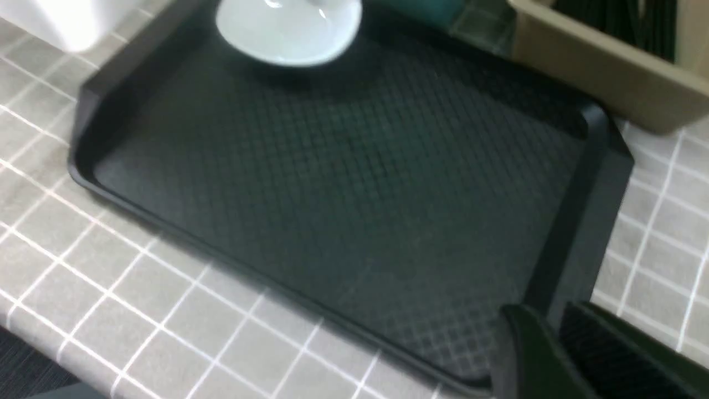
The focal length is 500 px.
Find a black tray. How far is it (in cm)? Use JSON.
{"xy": [397, 178], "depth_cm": 42.5}
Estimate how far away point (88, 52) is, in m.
0.466
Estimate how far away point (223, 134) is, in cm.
43.3
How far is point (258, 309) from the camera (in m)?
0.368
